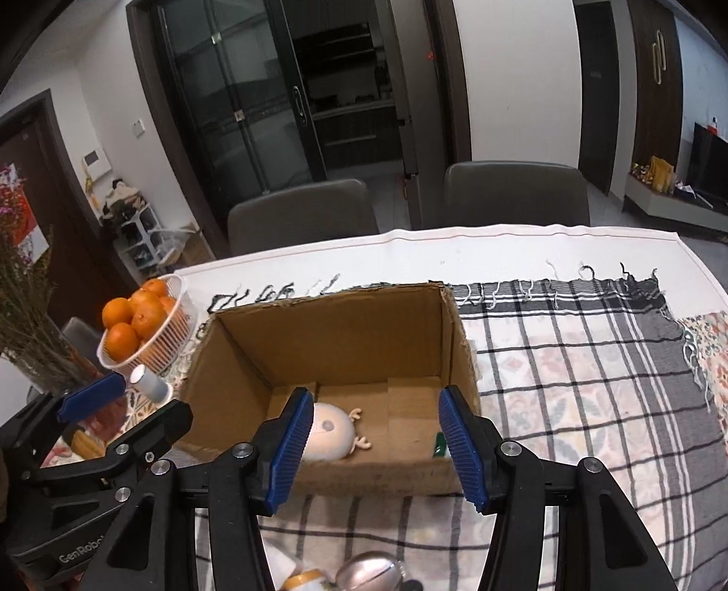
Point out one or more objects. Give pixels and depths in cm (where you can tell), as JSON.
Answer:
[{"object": "green-lidded tin", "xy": [439, 444]}, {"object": "open cardboard box", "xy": [333, 299], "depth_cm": 25.7}, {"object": "round cream deer-antler toy", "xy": [330, 437], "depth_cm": 26.9}, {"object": "small white bottle", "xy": [150, 383], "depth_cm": 36.1}, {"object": "small jar", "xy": [306, 586]}]

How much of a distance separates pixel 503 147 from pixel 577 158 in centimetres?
43.0

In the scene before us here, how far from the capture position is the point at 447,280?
469 millimetres

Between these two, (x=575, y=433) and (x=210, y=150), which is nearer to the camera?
(x=575, y=433)

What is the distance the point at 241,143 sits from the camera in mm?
1341

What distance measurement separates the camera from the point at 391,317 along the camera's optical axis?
0.875 feet

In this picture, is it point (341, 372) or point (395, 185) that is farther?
point (395, 185)

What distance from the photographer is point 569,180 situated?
53.4 centimetres

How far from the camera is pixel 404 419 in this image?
0.970ft

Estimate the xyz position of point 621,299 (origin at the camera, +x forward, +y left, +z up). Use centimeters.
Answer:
(35.0, -43.1, 0.3)

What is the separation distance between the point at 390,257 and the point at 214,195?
151.0 cm

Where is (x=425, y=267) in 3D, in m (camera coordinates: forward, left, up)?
(0.504, -0.108, 0.050)

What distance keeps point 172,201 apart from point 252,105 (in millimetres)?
766

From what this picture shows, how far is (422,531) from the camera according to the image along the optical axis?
210 millimetres

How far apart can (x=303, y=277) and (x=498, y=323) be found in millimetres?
356

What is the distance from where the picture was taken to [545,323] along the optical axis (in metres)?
0.36

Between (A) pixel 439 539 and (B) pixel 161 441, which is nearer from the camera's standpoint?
(B) pixel 161 441

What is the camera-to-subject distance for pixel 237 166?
4.738ft
